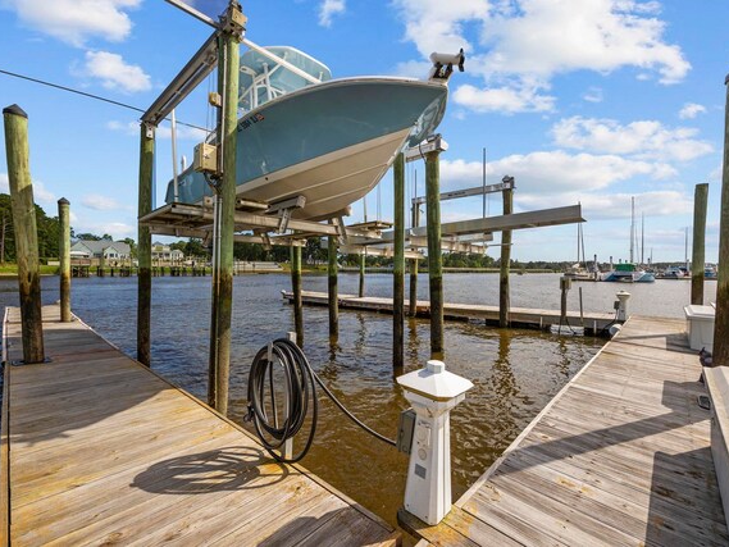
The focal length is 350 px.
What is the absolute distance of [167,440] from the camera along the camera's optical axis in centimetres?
388

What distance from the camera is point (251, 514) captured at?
2.73 m

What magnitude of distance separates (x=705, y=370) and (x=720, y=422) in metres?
1.44

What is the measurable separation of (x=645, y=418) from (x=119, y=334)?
17671 millimetres

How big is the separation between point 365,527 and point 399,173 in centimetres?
975

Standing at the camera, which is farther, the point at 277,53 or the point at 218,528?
the point at 277,53

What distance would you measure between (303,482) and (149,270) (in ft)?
24.3

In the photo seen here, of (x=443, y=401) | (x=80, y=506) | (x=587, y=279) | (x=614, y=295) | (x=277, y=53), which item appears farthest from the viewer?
(x=587, y=279)

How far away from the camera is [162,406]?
4.81m

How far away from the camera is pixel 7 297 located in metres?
28.6

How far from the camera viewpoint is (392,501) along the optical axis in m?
4.26

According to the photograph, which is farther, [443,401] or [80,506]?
[80,506]

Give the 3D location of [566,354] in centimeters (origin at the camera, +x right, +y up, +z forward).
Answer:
(662, -263, 1123)

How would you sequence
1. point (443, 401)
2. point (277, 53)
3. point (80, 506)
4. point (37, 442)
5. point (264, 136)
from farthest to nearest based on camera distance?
point (277, 53), point (264, 136), point (37, 442), point (80, 506), point (443, 401)

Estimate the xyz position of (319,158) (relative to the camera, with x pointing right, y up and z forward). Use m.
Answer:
(-0.86, 2.25, 6.85)

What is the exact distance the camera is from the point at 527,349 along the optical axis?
11.9m

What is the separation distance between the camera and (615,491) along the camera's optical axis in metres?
2.88

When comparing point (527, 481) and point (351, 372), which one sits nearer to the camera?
point (527, 481)

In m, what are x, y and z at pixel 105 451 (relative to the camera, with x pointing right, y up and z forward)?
(-2.64, -1.82, 3.69)

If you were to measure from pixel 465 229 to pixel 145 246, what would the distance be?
8640 mm

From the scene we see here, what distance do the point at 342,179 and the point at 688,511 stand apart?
6.86m

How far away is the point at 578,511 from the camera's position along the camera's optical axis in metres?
2.67

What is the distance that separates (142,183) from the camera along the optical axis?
8465 millimetres
